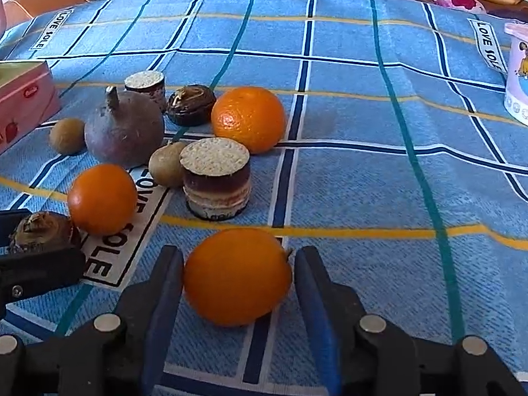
**Down or up: in the picture, where is the smooth round orange near x=237, y=272 compared with the purple fruit near x=125, y=130?
[1] up
[2] down**
2

**Can you tell me if the purple fruit near x=125, y=130 is right or left of the smooth round orange near x=237, y=272 in this shot?
[1] right
[2] left**
2

**Measured from the camera, is the smooth round orange near x=237, y=272 closer or farther than the purple fruit near x=125, y=130?
[1] closer
[2] farther**
1

**Is the smooth round orange near x=237, y=272 slimmer than 0.07 meters?
[1] No
[2] Yes**
2

